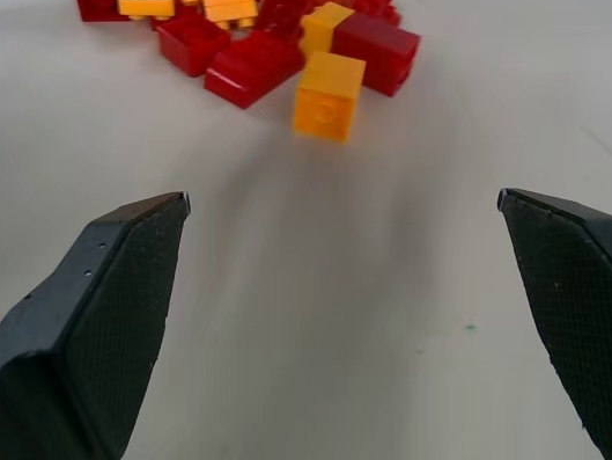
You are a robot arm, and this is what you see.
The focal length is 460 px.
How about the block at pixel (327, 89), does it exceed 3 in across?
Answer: no
